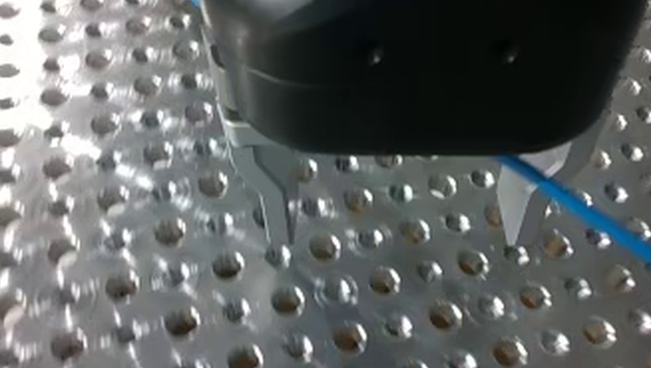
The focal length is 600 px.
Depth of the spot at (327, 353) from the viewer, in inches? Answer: 6.4
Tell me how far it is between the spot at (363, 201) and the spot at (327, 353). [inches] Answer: 1.9
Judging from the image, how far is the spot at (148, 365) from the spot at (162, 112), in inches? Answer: 3.2
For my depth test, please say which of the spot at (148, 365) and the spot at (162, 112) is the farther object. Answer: spot at (162, 112)
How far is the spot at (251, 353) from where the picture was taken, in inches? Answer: 6.4
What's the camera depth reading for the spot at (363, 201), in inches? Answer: 7.4
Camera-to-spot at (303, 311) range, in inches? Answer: 6.6
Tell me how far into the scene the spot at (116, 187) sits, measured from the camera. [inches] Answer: 7.3
